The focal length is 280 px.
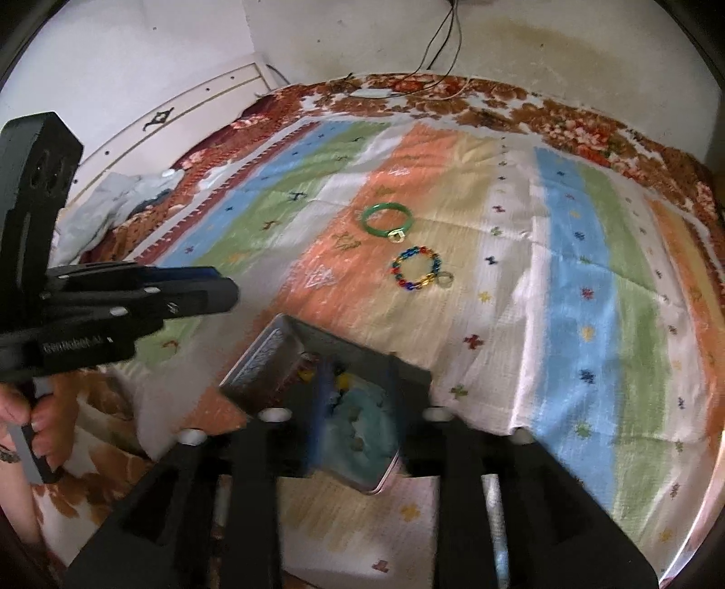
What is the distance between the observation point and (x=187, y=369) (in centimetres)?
27.4

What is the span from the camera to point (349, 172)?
50.0 cm

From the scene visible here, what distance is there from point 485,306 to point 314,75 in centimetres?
126.8

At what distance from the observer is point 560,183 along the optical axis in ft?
1.384

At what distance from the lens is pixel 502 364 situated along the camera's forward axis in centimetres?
24.1

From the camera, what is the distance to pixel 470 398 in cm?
22.6

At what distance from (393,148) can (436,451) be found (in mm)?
605

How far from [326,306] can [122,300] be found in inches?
9.60

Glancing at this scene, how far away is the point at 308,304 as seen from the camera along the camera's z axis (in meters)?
0.321

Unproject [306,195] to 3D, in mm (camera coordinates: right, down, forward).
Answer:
(-98, -182, 468)

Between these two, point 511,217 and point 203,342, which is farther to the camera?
point 511,217

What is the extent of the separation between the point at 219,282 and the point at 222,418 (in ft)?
0.583

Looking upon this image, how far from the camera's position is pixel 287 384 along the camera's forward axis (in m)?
0.257

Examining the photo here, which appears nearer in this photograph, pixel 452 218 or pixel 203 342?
pixel 203 342

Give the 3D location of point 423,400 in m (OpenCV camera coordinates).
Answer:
(0.021, 0.034, 0.086)

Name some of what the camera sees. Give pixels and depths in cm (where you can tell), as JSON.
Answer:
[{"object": "green bangle", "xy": [388, 221]}, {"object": "striped bedspread", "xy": [521, 226], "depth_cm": 34.8}, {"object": "metal tin", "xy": [272, 358], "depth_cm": 23.8}, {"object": "blurry pale blue bracelet", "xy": [363, 419]}]

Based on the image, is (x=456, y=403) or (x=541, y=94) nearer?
(x=456, y=403)

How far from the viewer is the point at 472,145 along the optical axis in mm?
528
